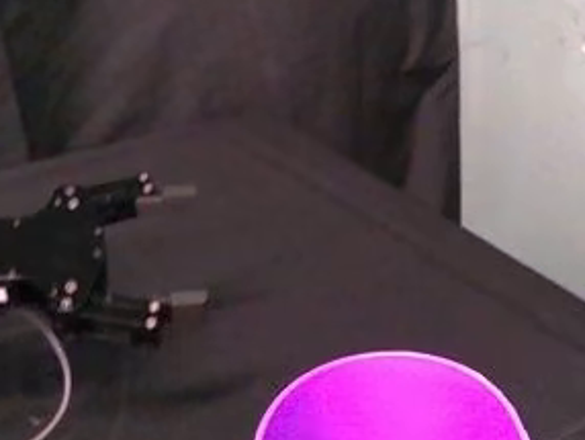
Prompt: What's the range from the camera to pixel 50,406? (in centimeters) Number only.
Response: 49.0

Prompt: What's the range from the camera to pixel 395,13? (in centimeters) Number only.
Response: 97.5

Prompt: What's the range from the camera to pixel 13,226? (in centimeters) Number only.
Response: 43.0

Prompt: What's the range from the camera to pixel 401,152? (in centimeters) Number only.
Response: 106.5

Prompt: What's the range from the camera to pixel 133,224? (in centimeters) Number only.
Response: 70.4

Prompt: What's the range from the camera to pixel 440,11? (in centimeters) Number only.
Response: 100.8

